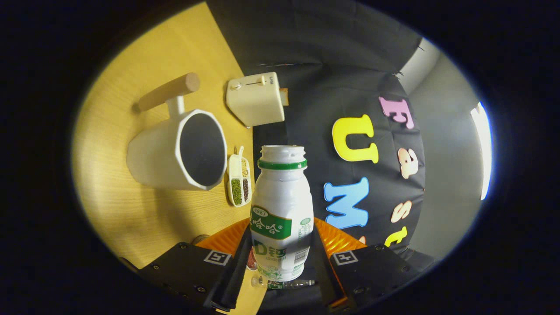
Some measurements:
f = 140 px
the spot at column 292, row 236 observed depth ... 10 centimetres
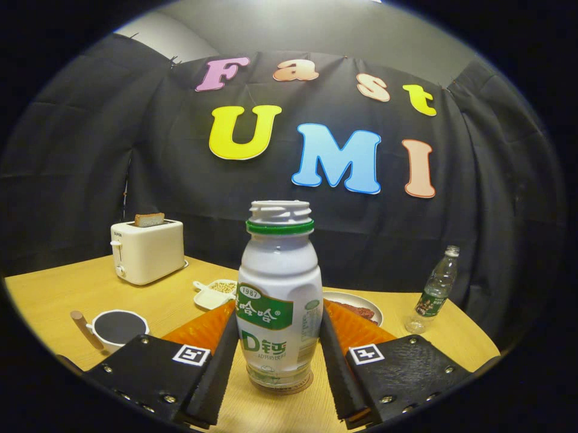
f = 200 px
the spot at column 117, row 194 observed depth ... 87 centimetres
